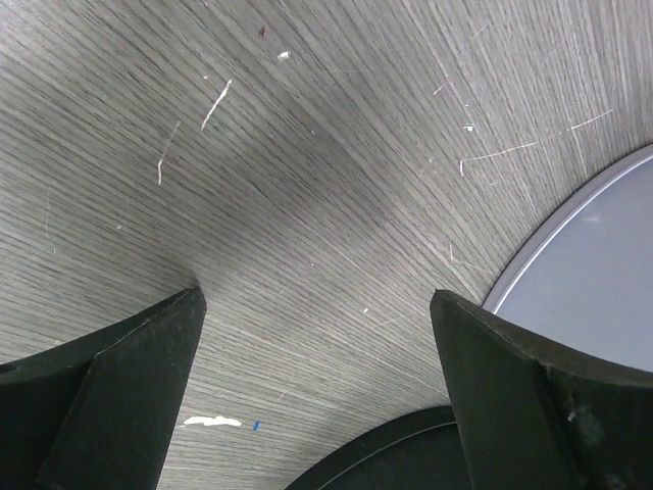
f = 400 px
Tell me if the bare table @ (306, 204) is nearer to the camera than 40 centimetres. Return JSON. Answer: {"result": true}
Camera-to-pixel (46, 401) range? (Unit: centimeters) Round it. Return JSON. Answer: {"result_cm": 7}
